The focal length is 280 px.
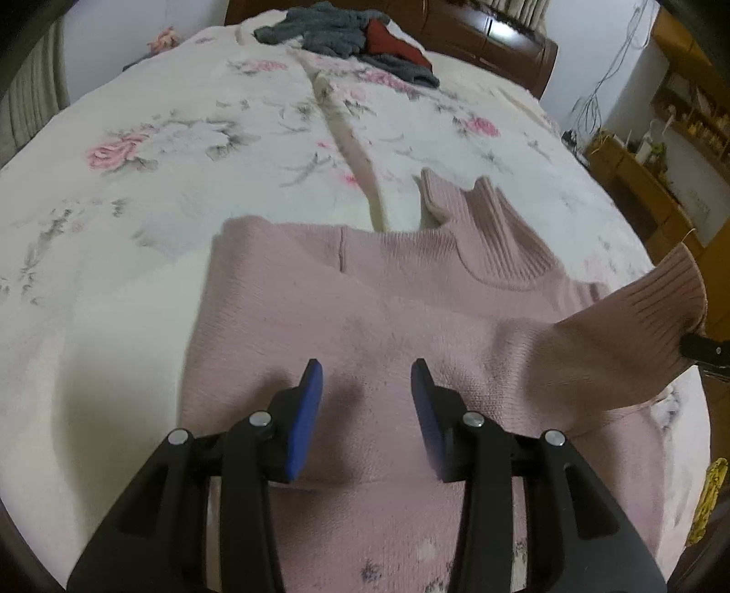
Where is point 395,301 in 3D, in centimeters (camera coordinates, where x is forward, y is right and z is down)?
(19.4, 2.0, 0.1)

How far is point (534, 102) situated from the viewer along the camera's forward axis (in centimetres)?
93.9

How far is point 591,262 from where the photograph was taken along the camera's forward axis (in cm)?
31.7

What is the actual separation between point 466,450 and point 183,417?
0.418ft

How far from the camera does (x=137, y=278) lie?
0.139m

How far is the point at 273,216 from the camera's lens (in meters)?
0.213

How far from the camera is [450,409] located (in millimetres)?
81

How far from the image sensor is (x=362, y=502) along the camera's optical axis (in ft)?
0.372

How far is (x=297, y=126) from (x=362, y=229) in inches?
8.00

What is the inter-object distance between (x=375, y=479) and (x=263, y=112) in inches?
16.94

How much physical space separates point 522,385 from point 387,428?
0.102 metres

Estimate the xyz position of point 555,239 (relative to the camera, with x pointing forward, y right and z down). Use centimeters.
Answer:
(32.0, 26.3, -8.5)

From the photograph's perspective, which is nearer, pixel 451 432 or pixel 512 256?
pixel 451 432

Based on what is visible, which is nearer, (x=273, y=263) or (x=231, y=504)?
(x=231, y=504)

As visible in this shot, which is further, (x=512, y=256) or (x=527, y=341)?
(x=512, y=256)

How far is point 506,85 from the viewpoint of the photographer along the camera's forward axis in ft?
2.928

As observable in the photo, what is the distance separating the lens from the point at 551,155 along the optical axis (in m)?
0.575

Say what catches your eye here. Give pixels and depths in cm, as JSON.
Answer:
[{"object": "pink knitted sweater", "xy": [346, 310], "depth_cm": 17.7}, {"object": "floral bedspread", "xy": [183, 151], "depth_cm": 22.8}]
